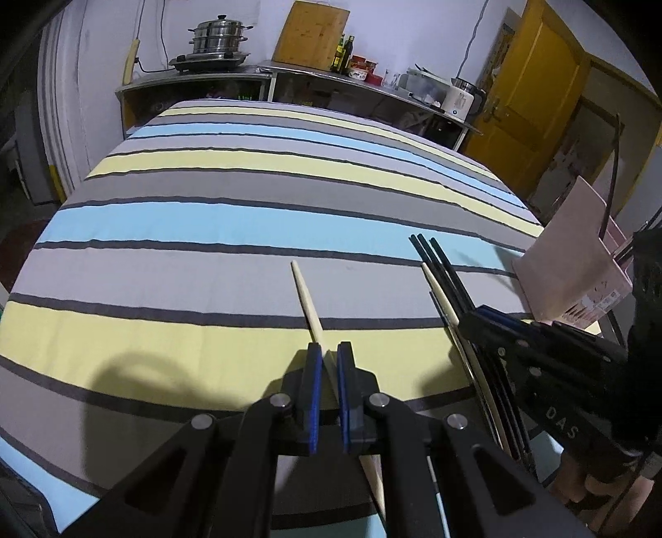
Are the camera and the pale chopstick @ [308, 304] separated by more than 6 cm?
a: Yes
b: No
a
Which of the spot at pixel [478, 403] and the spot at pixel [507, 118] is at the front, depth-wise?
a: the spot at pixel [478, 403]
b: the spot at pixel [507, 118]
a
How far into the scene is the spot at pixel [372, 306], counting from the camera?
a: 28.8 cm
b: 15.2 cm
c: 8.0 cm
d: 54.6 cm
b
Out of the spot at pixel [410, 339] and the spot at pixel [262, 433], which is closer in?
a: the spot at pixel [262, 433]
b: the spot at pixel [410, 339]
a
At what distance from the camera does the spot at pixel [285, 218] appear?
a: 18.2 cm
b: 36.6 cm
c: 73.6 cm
a
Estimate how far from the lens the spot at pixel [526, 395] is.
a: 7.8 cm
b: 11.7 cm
a
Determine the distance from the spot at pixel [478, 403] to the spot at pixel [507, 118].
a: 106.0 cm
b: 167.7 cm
b
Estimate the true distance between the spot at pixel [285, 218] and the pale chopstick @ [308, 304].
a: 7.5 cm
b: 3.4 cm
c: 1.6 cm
a
